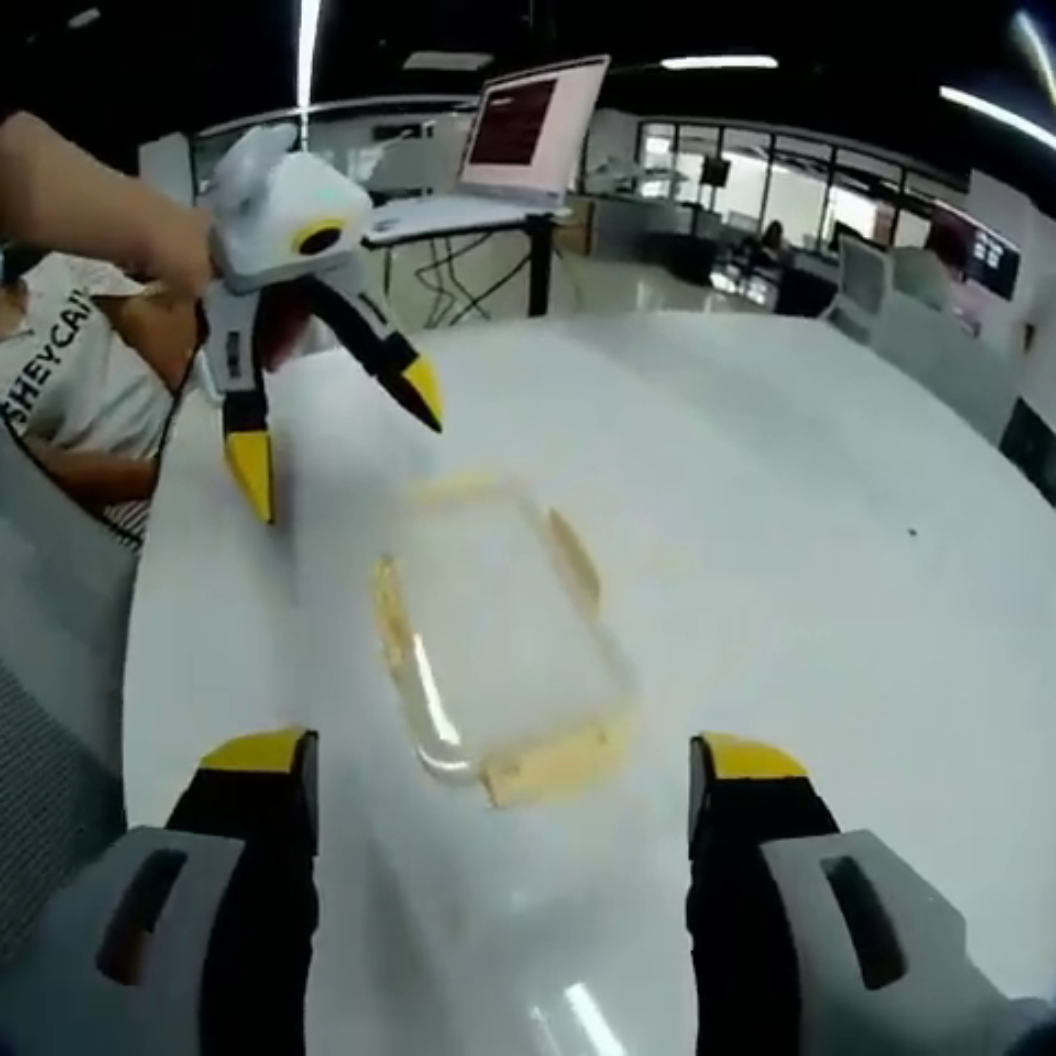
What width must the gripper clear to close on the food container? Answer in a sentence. The food container measures 11.1 cm across.
